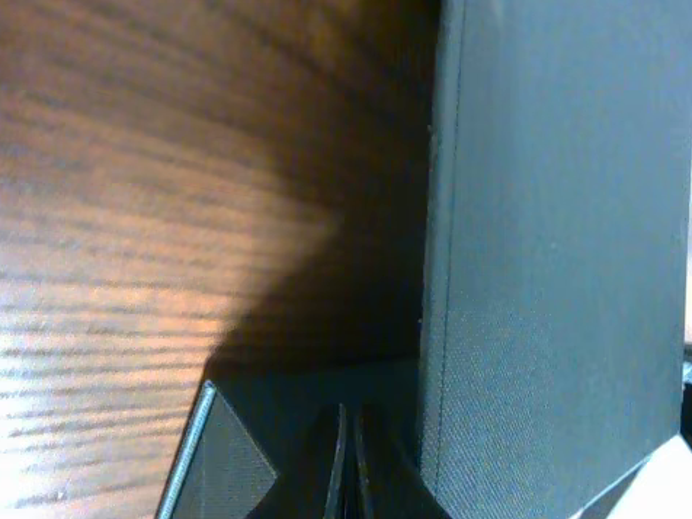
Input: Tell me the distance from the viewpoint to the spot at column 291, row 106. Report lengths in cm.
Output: Around 11.8 cm
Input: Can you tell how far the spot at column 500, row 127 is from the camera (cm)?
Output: Around 9.8 cm
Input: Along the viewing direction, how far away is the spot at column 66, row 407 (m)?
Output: Around 0.116 m
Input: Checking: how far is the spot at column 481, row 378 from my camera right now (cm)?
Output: Around 9.7 cm
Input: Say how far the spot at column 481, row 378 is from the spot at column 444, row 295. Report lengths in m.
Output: Around 0.023 m
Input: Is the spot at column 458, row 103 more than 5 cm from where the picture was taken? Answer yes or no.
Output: Yes
